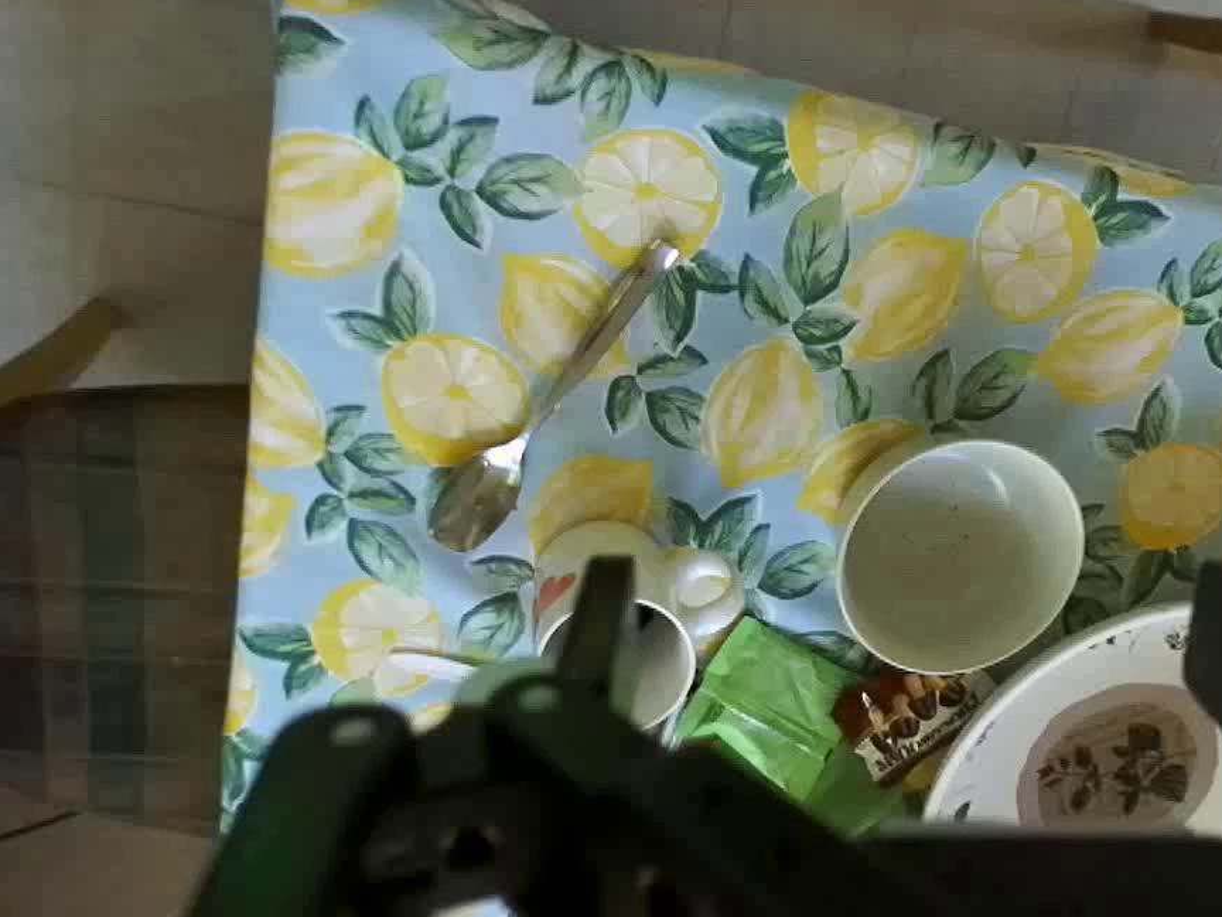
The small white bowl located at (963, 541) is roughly 138 millimeters across.
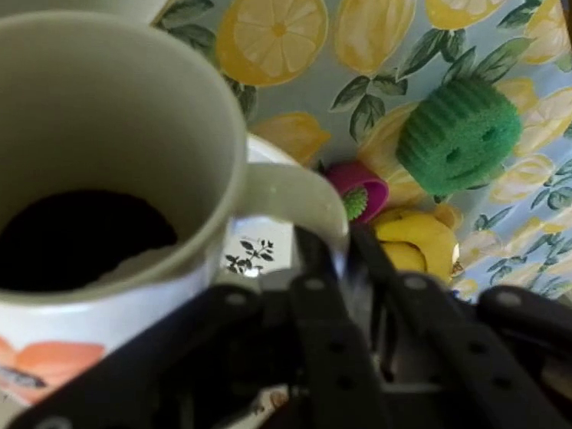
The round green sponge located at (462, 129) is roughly 90 millimeters across.
